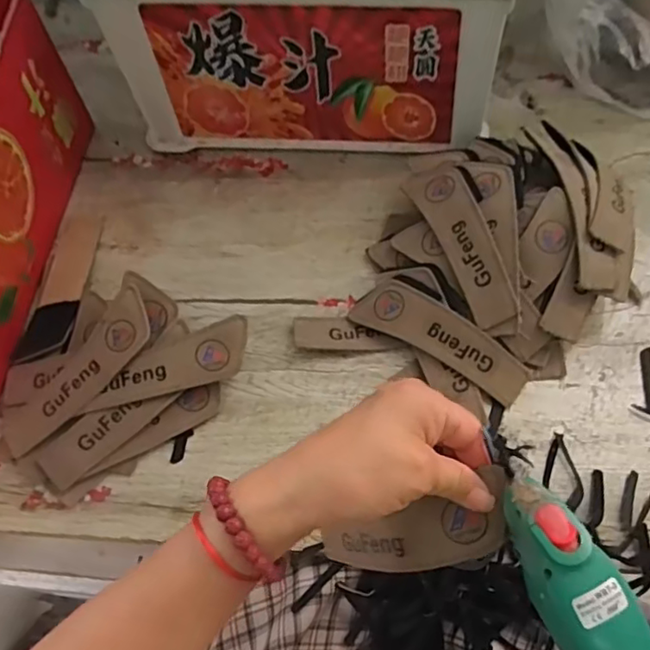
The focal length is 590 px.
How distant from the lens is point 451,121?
1.949ft

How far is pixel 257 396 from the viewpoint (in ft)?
1.623

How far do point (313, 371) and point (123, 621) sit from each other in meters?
0.278

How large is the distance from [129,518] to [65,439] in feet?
0.258

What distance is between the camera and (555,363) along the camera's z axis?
1.570ft

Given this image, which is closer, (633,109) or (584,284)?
(584,284)

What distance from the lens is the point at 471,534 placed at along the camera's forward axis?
0.304m

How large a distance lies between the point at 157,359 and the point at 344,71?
0.965 feet

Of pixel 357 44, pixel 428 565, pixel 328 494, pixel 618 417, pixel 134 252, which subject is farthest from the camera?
pixel 134 252

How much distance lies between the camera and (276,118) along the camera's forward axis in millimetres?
616

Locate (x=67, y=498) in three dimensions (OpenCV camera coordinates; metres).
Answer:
(-0.199, 0.140, 0.457)

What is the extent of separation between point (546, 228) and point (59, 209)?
44.8cm

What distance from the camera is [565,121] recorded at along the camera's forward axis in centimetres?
62.7

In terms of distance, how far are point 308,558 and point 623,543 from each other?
234mm

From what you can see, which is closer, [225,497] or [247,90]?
[225,497]

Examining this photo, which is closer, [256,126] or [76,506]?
[76,506]

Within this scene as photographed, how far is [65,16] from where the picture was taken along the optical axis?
2.581 ft

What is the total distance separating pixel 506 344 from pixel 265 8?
0.323 meters

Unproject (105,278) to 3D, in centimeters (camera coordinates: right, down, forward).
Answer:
(-19.5, -3.3, 57.0)

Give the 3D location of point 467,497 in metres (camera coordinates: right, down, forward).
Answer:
(0.076, 0.093, 0.296)

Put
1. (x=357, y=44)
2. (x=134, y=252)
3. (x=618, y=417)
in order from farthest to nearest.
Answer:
(x=134, y=252) → (x=357, y=44) → (x=618, y=417)

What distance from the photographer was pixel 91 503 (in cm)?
46.0

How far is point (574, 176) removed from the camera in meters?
0.513
